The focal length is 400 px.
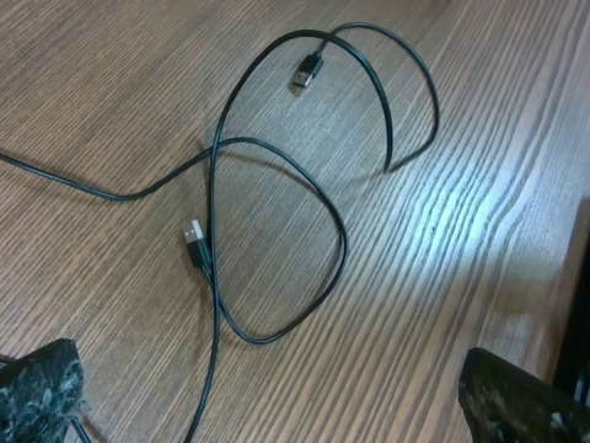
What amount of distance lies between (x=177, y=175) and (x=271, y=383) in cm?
14.7

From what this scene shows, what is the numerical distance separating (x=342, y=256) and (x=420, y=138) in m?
0.131

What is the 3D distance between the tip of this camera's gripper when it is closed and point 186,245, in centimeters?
16.5

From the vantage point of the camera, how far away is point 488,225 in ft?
1.157

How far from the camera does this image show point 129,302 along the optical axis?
232 millimetres

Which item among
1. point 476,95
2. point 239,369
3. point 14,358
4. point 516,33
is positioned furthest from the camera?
point 516,33

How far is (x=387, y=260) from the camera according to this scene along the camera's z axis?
0.306m

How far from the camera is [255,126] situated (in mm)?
287

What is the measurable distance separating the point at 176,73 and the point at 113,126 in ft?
0.192

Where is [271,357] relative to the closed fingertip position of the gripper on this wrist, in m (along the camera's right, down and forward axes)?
(-0.010, 0.054, 0.162)

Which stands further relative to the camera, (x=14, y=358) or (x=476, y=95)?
(x=476, y=95)

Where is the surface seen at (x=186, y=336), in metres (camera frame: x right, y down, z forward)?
(-0.066, 0.070, 0.240)

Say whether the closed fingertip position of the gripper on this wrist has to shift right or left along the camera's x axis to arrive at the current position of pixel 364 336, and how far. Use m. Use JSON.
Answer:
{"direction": "right", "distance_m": 0.055}

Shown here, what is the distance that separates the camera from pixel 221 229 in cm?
26.2

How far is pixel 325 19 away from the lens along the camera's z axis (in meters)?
0.331

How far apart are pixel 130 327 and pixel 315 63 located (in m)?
0.231

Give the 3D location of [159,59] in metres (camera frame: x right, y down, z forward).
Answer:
(-0.093, -0.111, 0.269)

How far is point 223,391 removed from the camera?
0.792ft

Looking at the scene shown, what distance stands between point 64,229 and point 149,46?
0.448 feet

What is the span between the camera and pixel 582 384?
33.0 centimetres

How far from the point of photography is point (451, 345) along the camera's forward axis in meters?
0.313

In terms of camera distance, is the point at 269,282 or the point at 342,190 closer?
the point at 269,282

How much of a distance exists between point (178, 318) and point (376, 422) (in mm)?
154

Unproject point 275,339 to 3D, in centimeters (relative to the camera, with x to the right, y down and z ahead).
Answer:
(-1.3, 7.7, 26.0)

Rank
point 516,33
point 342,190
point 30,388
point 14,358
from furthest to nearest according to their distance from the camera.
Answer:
point 516,33 > point 342,190 > point 14,358 > point 30,388

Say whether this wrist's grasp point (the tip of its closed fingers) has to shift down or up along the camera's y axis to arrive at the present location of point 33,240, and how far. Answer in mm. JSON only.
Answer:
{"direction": "up", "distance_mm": 23}

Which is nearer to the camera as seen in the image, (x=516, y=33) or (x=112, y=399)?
(x=112, y=399)
